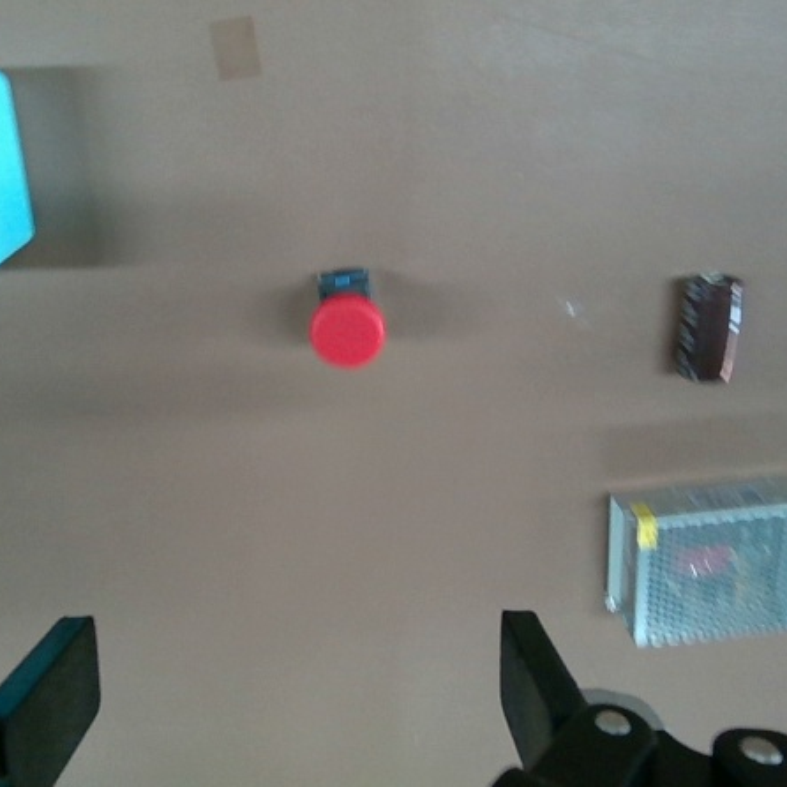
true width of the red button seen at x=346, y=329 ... 3.8 cm
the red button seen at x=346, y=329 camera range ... 34.6 cm
